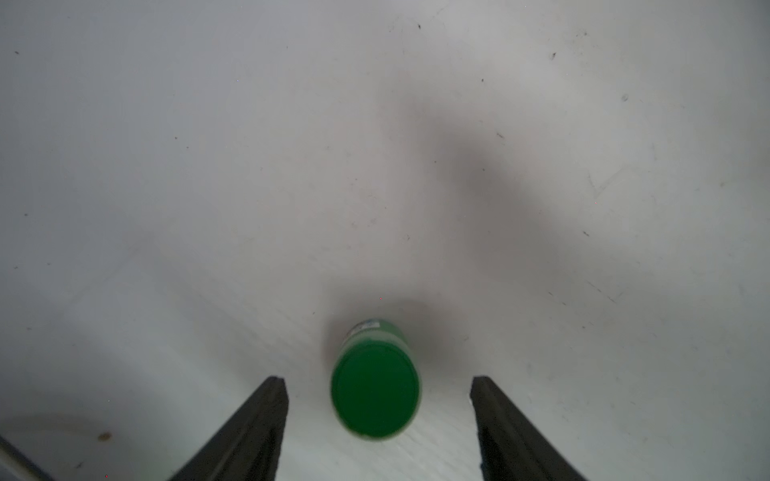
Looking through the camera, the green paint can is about 9 centimeters away.
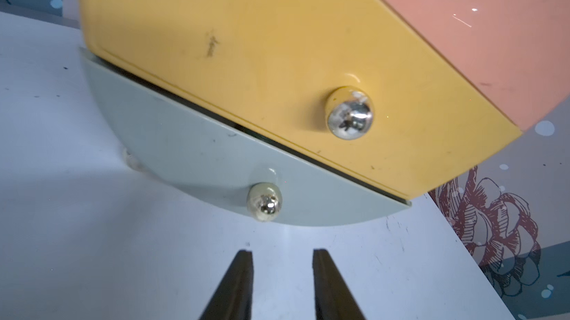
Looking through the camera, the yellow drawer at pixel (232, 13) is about 7 centimeters away.
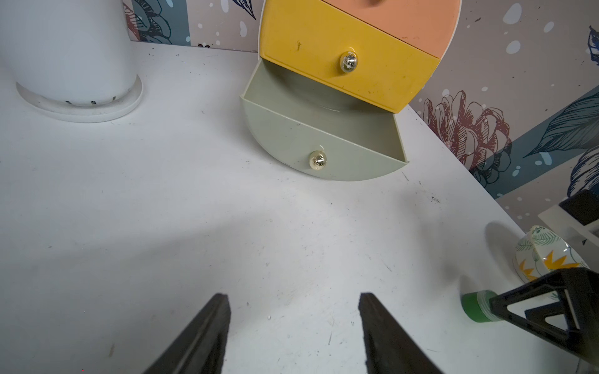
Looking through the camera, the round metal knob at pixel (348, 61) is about 26 centimeters away.
